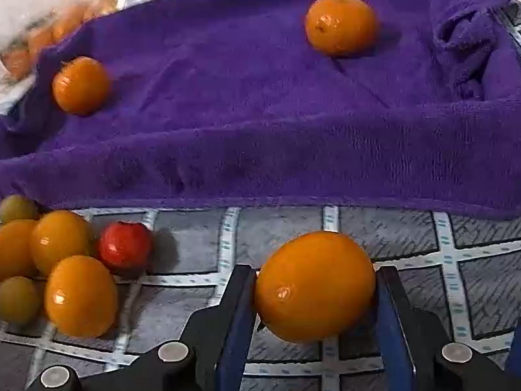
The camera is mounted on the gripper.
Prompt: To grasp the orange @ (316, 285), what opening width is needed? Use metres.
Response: Best guess: 0.034 metres.

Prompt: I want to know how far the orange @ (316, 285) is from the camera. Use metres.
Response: Depth: 0.102 metres.

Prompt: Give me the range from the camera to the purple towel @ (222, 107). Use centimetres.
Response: Close to 22.2 centimetres.

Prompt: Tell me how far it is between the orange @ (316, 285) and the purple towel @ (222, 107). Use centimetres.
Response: Roughly 14.8 centimetres in a straight line.

